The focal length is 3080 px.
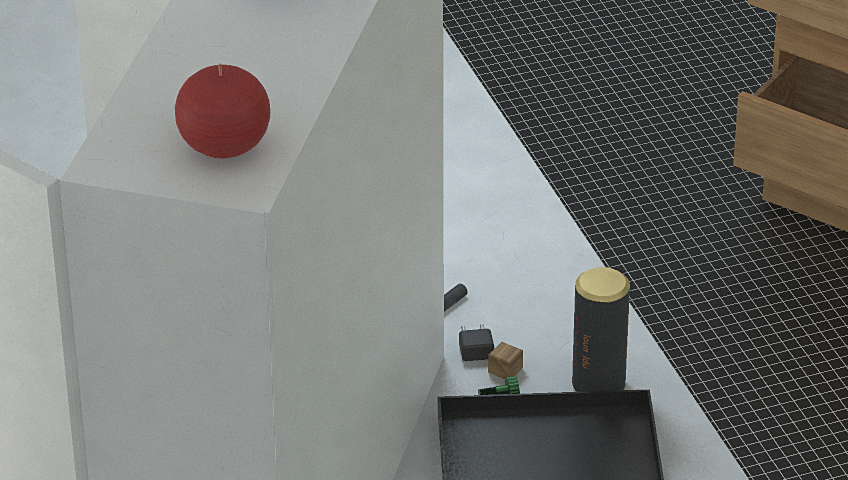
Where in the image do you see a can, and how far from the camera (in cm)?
[600,330], 299.2 cm

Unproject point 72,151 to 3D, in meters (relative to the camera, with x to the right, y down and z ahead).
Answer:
(-0.386, -0.097, 3.388)

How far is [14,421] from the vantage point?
260.2 cm

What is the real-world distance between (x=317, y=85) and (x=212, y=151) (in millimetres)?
143

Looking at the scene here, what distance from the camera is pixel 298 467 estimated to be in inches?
101.91

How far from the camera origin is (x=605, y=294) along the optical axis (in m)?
2.973

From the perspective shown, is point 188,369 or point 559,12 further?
point 559,12

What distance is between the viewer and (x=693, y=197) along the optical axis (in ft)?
15.894

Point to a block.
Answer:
(505, 360)

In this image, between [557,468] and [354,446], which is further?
[557,468]

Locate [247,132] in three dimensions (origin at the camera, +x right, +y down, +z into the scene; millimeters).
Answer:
(-137, -83, 2389)

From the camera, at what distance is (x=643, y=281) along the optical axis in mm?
4679

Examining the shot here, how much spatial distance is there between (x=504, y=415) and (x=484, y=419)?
21 millimetres

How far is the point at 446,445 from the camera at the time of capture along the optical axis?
9.837 ft

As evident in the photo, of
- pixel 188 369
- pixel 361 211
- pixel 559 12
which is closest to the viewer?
pixel 188 369

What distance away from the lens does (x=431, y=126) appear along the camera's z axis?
2883mm

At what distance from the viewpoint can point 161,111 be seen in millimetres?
2474

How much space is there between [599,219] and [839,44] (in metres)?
0.487

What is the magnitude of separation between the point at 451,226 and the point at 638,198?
159.6 centimetres
